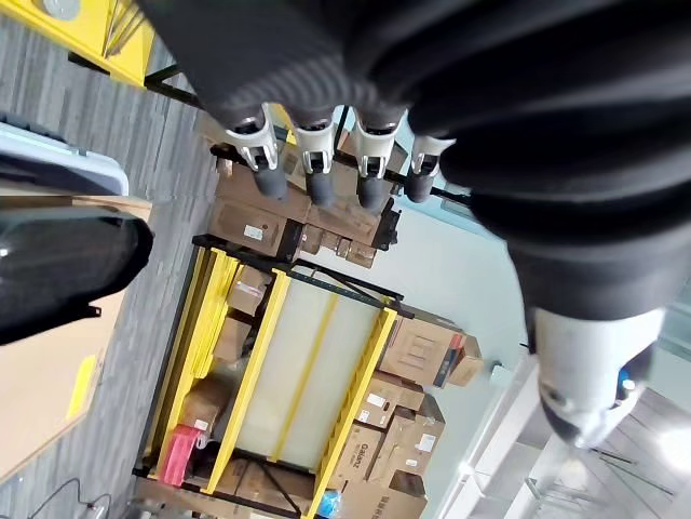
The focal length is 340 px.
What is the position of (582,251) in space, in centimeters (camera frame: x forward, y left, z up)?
(7.5, -5.1, 0.6)

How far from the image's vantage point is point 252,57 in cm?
7.1

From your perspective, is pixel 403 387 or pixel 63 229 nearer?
pixel 63 229

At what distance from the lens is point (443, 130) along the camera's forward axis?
7.2 centimetres

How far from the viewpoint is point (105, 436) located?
5.609 feet

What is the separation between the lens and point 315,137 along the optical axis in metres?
0.140

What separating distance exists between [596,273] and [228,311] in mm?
2203

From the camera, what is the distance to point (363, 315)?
2460mm

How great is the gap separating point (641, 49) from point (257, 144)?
0.120m

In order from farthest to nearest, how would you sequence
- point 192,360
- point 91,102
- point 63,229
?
point 192,360 → point 91,102 → point 63,229

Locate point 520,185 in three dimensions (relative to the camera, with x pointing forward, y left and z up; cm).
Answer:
(7.2, -3.6, 2.0)

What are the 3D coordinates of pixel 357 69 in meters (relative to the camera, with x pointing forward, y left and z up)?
(0.068, -0.001, 0.042)

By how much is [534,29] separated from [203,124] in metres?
1.899

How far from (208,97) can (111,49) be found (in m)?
0.941

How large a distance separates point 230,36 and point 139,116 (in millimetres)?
1468

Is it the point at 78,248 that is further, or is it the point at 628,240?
the point at 78,248

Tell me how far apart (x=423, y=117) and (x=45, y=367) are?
1.854 feet

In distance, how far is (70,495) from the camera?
153.2 cm

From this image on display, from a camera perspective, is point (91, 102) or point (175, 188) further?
point (175, 188)

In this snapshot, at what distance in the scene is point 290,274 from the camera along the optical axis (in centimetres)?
204.3

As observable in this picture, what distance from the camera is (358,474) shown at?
2.467 metres

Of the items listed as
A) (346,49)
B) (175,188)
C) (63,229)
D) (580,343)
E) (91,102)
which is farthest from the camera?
(175,188)

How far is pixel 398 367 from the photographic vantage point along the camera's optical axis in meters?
2.362
